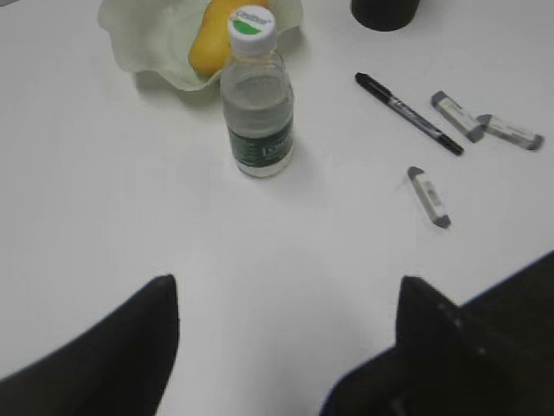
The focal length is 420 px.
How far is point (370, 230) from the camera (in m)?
0.390
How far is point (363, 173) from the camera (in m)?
0.415
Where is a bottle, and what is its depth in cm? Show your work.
Location: (257, 104)
Edges: (221, 95), (292, 87)
Apparent size = √((292 - 221)² + (95 - 87)²) = 71 px
Physical size ≈ 5.5 cm
Distance = focal length · physical size / apparent size = 420 · 5.5 / 71 = 32.5 cm
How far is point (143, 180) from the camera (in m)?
0.416
